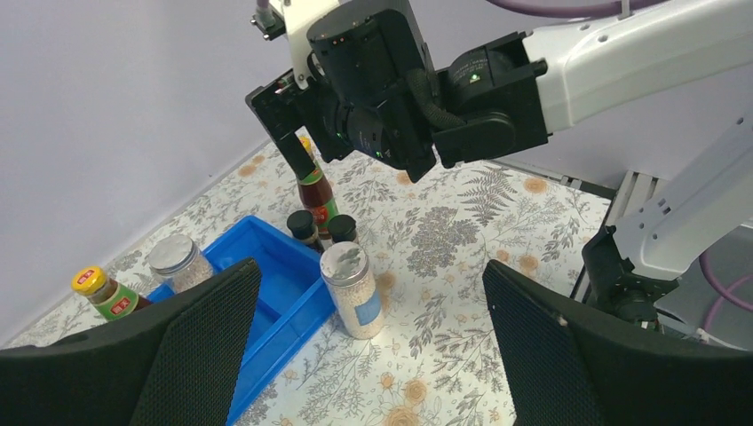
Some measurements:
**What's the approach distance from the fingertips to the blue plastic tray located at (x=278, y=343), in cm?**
around 11.0 cm

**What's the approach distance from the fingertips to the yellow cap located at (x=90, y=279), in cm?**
around 13.4 cm

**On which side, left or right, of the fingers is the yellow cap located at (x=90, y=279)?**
left

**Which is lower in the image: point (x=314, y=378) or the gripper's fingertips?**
point (x=314, y=378)

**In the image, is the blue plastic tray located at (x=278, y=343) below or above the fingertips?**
below

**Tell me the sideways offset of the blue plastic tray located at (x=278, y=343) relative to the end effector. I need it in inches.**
5.1 in left

